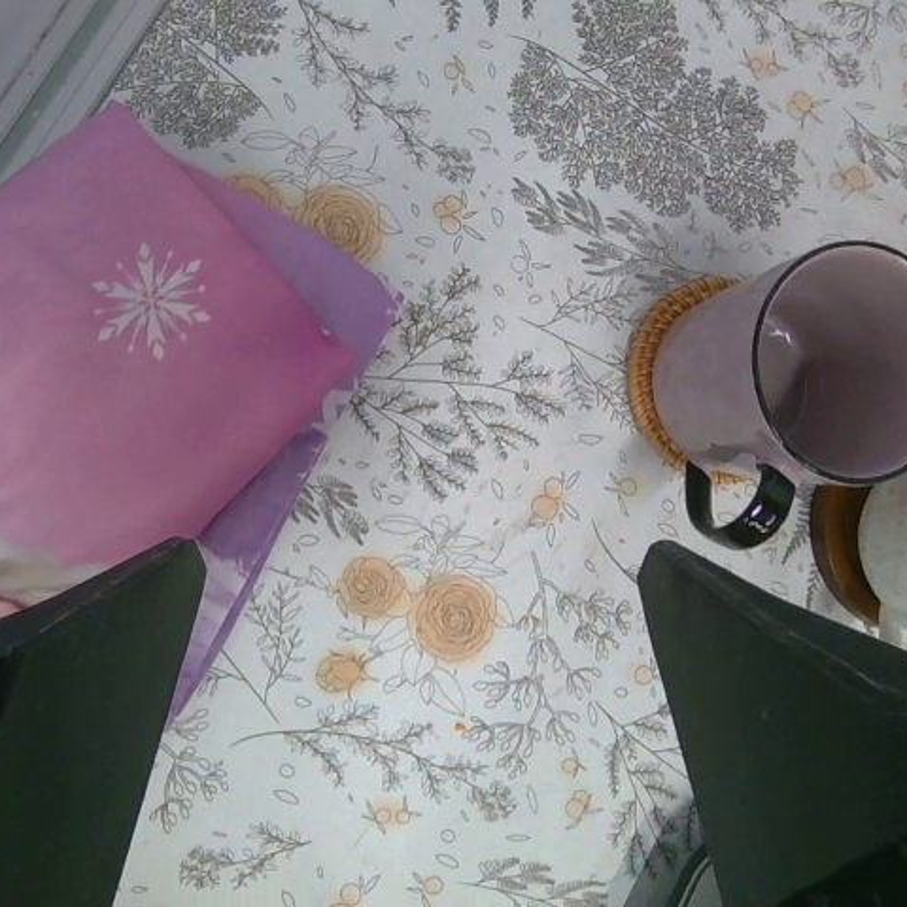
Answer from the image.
1. How distant is the mauve cup at <813, 373> from the gripper fingertips? Measure in centimeters.
27.1 cm.
2. Looking at the gripper, is the tan woven coaster at <645, 344> off to its left or its right?
Right, as far as I can tell.
3. How far does the TCP still need to travel forward to reach the level of the tan woven coaster at <645, 344>? Measure in centimeters.
The tan woven coaster at <645, 344> is 18.0 cm ahead.
